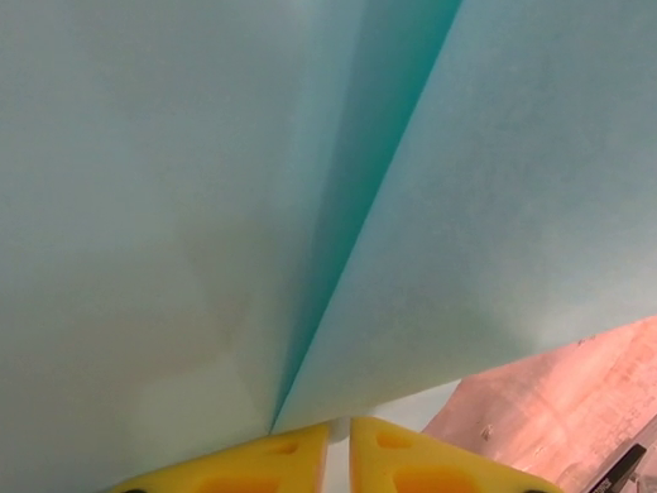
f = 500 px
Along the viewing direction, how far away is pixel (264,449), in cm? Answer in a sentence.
The z-distance from the camera to pixel (264,449) is 7.5 cm.
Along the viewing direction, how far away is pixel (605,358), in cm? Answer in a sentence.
The z-distance from the camera to pixel (605,358) is 21.8 cm.
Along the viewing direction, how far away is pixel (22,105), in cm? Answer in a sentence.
The z-distance from the camera to pixel (22,105) is 3.9 cm.
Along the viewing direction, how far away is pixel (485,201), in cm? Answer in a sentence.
The z-distance from the camera to pixel (485,201) is 7.8 cm.
